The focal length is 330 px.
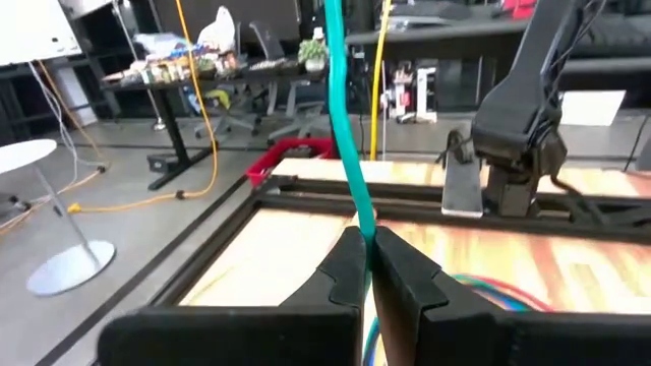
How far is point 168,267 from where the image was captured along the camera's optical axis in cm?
167.8

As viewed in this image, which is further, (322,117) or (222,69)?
(322,117)

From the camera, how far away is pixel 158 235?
1.957 metres

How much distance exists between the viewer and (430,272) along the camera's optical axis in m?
0.070

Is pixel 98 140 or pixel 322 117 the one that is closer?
pixel 322 117

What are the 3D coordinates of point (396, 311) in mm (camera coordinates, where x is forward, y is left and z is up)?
(70, -14, -27)

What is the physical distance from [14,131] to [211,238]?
14.399ft

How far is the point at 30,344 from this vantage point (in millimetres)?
1364

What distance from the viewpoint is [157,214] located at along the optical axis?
2.177 metres

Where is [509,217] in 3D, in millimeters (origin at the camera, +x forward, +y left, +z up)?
(411, -227, -39)

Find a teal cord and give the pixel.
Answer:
[346,132]

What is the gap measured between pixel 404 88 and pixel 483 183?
2759 millimetres

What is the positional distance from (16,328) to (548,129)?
2.071 metres

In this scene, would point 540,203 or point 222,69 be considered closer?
point 540,203

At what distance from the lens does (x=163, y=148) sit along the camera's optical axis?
327.2 cm

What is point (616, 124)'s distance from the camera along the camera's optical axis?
2518 mm

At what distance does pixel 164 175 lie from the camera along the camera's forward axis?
2670mm

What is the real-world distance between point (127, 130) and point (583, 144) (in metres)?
4.602
